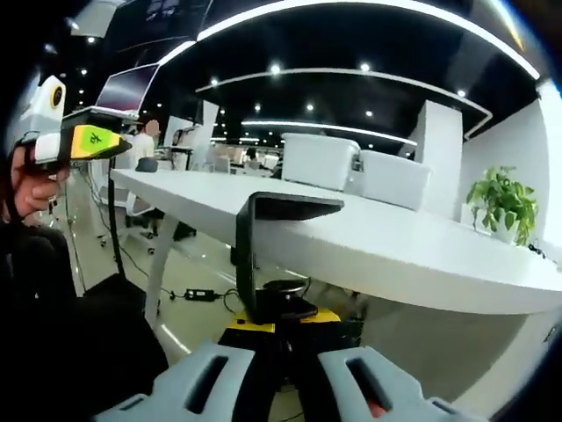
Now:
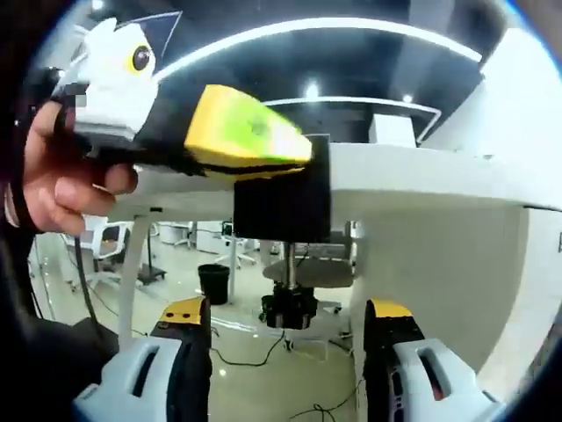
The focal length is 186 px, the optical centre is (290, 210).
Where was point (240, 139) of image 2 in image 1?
moved
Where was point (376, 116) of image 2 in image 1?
[427, 102]
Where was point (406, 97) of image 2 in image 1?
[459, 90]
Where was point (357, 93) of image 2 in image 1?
[412, 76]
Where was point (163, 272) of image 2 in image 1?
[195, 230]
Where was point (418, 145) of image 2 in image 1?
[465, 141]
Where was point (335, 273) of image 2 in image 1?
hidden
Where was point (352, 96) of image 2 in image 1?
[407, 77]
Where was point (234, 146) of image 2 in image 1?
moved
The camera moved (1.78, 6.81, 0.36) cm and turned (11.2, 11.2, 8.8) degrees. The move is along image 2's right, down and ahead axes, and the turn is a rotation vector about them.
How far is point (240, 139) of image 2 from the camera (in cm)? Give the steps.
Match in image 1: it moved, so can't triangulate
Estimated depth ≈ 5.8 cm
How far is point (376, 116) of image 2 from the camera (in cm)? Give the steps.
Match in image 1: (427, 102)
Lens distortion: too large to triangulate
Estimated depth ≈ 281.0 cm
